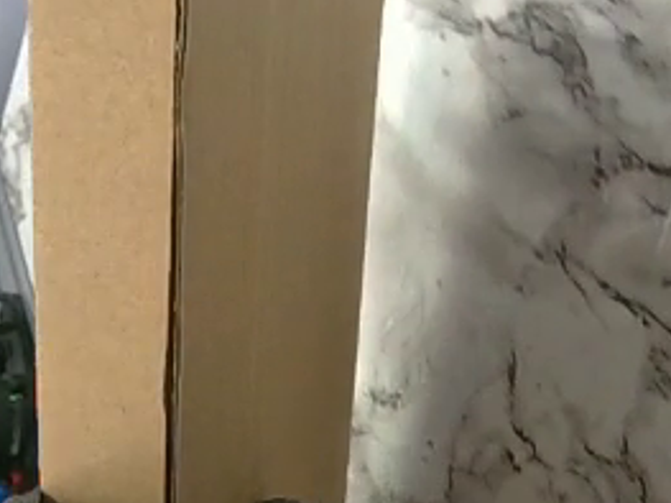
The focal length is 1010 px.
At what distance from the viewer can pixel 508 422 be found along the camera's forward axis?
9.69 inches

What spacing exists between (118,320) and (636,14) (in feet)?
0.536

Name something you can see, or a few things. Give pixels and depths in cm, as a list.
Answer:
- box (172, 154): 10.5 cm

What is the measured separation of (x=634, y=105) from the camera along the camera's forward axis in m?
0.231

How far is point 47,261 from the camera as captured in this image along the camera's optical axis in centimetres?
11.3

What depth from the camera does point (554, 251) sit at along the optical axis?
243mm

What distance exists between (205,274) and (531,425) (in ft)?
0.471

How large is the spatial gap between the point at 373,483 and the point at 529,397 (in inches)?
2.58

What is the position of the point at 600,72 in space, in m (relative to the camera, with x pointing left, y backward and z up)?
(-0.058, -0.240, 0.039)

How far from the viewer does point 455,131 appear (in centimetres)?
28.1

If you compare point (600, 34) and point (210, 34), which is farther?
point (600, 34)

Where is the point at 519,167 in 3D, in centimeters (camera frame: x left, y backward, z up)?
(-4.4, -25.7, 2.0)

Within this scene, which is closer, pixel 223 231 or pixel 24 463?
pixel 223 231

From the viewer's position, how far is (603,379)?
0.737 feet

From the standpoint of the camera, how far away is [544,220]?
0.247m

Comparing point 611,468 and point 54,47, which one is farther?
point 611,468

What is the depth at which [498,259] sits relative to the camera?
258mm
